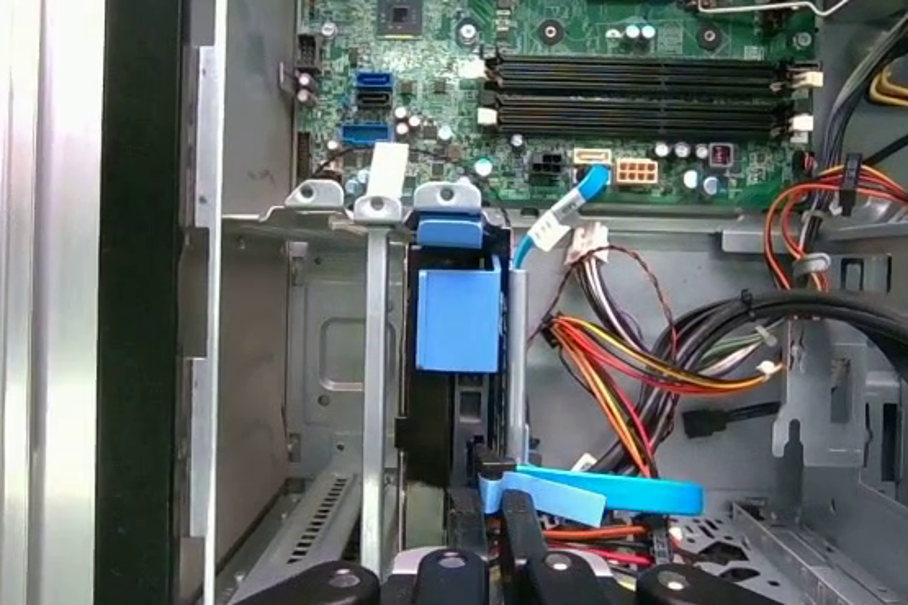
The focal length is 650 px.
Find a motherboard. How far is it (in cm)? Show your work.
Pixel: (503, 23)
Opposite edges: (298, 39), (815, 39)
Span in pixels = 815 - 298 = 517 px
Physical span ~ 24.3 cm
Distance = focal length * physical span / span in pixels = 650 * 24.3 / 517 = 30.6 cm
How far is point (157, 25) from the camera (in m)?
0.152
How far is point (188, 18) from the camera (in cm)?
15.5
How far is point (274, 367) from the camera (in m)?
0.292
